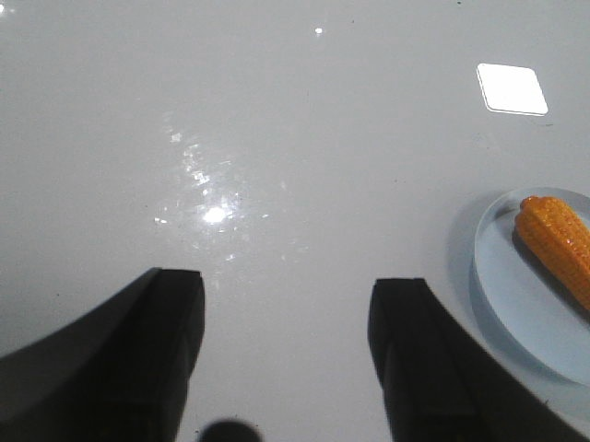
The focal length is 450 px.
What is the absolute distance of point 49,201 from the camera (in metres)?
0.385

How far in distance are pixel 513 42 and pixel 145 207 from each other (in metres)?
0.504

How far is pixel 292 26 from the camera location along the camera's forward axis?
1.812 feet

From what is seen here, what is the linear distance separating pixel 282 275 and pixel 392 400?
0.943ft

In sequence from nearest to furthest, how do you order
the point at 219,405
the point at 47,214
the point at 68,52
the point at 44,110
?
1. the point at 219,405
2. the point at 47,214
3. the point at 44,110
4. the point at 68,52

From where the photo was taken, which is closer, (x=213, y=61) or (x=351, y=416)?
(x=351, y=416)

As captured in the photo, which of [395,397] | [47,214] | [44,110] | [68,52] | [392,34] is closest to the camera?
[395,397]

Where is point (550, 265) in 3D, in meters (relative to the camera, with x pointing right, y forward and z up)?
(0.220, 0.394, -0.056)

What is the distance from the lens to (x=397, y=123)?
1.599 feet

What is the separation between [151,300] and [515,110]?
20.64 inches

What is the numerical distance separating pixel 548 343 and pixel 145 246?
341 millimetres

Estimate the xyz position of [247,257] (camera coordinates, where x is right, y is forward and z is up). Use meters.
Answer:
(-0.041, 0.381, -0.048)

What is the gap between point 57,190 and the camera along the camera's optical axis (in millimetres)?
391

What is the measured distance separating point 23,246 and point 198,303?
319 mm

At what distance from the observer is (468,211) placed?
437 millimetres

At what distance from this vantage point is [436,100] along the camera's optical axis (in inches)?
20.25

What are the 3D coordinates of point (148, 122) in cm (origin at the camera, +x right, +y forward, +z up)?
(-14.3, 44.3, 7.6)

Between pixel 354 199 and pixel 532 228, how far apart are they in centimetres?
15.7

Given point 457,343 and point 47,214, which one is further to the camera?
point 47,214

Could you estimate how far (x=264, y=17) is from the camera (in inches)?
21.79

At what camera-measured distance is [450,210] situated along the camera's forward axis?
435 millimetres

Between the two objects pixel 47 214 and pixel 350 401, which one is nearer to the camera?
pixel 350 401

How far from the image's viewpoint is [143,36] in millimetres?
507
